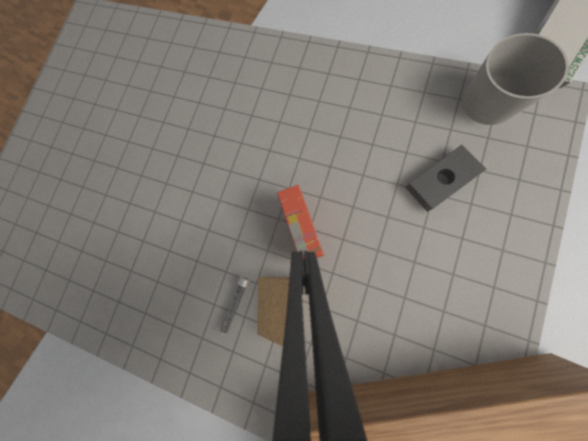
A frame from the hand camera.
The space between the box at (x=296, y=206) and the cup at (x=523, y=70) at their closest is 7 inches.
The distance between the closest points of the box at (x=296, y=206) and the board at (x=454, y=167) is 4 inches.
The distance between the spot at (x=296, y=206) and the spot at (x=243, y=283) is 4 inches.
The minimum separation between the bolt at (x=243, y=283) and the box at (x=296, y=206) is 2 inches.
